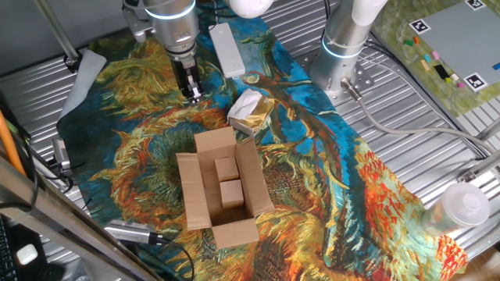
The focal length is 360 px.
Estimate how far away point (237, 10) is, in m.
0.637
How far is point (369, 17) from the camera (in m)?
0.950
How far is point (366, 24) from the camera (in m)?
0.974
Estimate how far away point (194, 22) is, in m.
0.738
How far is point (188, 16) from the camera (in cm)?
70.9
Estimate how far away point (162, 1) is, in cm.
65.7
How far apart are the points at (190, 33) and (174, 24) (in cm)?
4.3
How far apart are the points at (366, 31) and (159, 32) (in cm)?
58.3
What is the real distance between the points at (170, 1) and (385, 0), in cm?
56.3
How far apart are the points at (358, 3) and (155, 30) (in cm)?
49.8
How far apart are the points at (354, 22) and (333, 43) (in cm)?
10.4
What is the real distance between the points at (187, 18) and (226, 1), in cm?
10.5
